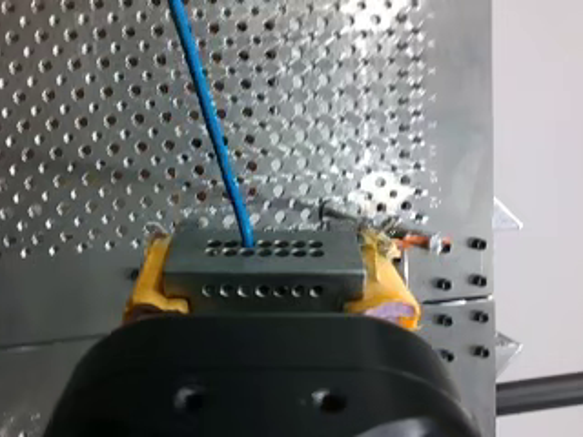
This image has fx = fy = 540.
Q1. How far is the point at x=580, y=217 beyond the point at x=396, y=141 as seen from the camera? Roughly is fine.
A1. 7 cm

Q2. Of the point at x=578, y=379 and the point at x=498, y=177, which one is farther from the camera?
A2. the point at x=578, y=379

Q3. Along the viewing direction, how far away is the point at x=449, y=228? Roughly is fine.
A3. 45 cm

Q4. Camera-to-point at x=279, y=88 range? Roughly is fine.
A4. 41 cm

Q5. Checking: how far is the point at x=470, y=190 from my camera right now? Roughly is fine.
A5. 45 cm

